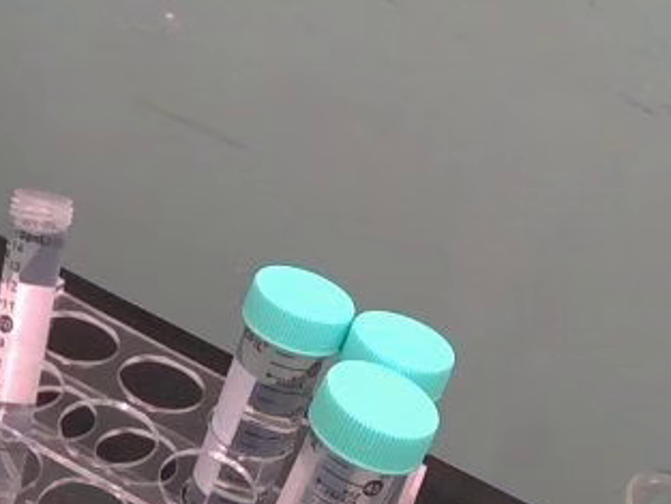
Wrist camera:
For the spot at pixel (635, 131) and the spot at pixel (13, 7), which is farther from the camera?
The spot at pixel (13, 7)
camera to the spot at pixel (436, 97) distance pls
Write numbers in words.
Seven hundred twenty-nine millimetres
What's the camera's distance to the spot at pixel (140, 232)? Write numbers in words.
Eight hundred sixty millimetres
Next: the spot at pixel (127, 82) or the spot at pixel (627, 1), which is closer to the camera?
The spot at pixel (627, 1)
